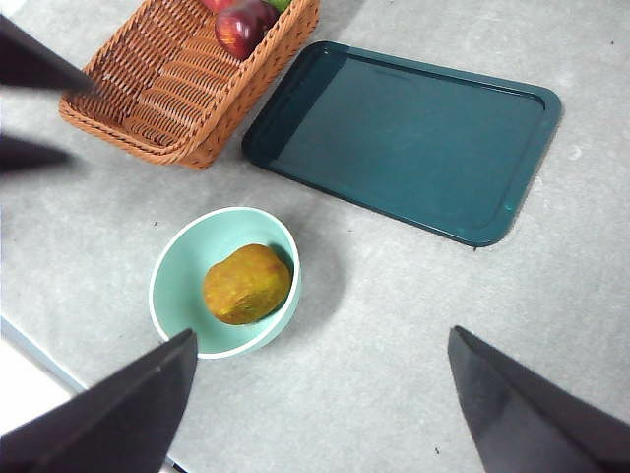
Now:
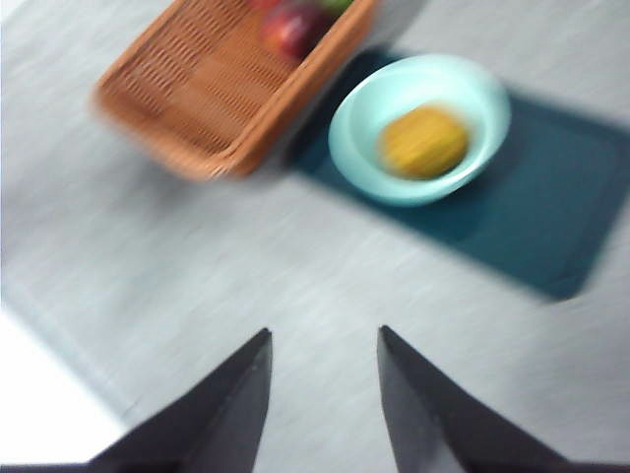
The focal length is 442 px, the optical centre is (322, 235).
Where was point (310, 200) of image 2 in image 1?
[268, 181]
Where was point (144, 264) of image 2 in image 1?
[117, 252]
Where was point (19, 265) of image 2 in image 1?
[2, 265]
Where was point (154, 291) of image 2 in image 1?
[127, 275]
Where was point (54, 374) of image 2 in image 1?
[37, 359]
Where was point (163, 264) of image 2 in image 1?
[135, 251]
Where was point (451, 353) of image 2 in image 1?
[397, 302]
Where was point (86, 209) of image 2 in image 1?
[62, 208]
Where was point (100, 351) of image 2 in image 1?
[79, 334]
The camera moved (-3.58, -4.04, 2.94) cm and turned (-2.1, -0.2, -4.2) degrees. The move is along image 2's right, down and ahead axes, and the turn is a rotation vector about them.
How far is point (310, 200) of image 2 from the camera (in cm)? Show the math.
Same point in image 1: (268, 181)
Lens distortion: small
Corrected for the turn = (268, 181) rotated by (2.1, 0.2, 4.2) degrees = (274, 161)
Parallax in y = 161 - 200 = -39 px
Pixels from centre = 161 - 235 = -74 px
Depth = (focal length * move down - pixels from centre * move ahead) / parallax = (442 * (-4.04) - (-74) * 2.94) / (-39) = (-1785.68 - (-217.56)) / (-39) = -1568.12 / (-39) = 40.2 cm
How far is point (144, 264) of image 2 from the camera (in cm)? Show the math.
Same point in image 1: (117, 252)
Lens distortion: small
Corrected for the turn = (117, 252) rotated by (2.1, 0.2, 4.2) degrees = (119, 221)
Parallax in y = 221 - 264 = -43 px
Pixels from centre = 221 - 235 = -14 px
Depth = (focal length * move down - pixels from centre * move ahead) / parallax = (442 * (-4.04) - (-14) * 2.94) / (-43) = (-1785.68 - (-41.16)) / (-43) = -1744.52 / (-43) = 40.6 cm
